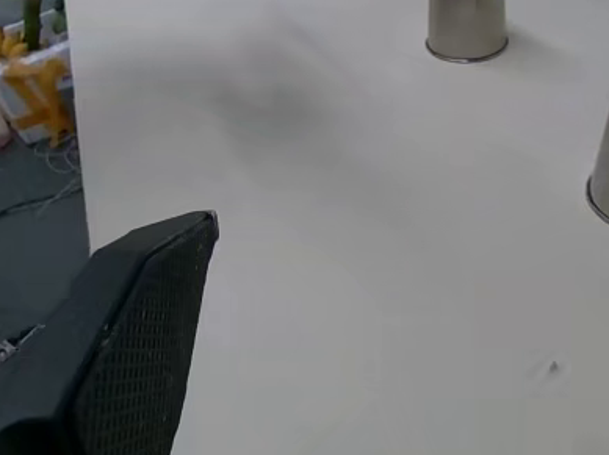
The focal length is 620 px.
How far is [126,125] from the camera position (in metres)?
0.422

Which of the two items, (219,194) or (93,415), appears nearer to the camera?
(93,415)

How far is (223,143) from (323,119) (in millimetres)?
64

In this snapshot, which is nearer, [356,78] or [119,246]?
[119,246]

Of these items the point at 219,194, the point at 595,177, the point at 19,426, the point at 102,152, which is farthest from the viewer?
the point at 102,152

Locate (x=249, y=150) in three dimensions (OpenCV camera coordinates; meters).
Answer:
(-0.033, -0.047, 0.374)

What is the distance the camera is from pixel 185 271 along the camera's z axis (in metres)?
0.090

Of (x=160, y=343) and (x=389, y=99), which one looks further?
(x=389, y=99)

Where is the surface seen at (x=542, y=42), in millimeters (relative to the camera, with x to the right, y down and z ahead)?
(168, -131, 415)

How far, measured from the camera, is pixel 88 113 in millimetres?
444

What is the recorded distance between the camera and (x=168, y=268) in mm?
83

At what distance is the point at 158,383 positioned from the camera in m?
0.078

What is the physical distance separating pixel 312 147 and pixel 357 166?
35mm

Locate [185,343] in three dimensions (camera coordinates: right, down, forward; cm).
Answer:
(-1.7, 1.6, 9.0)

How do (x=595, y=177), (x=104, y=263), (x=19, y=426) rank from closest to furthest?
1. (x=19, y=426)
2. (x=104, y=263)
3. (x=595, y=177)

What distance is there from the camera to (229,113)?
40.8cm

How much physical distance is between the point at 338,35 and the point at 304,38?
2.7cm

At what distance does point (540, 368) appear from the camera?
24.0cm

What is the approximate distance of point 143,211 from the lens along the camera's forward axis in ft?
1.157

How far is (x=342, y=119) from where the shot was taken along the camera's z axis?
0.384m

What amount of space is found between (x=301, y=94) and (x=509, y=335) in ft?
0.742

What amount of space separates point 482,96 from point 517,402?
214 mm
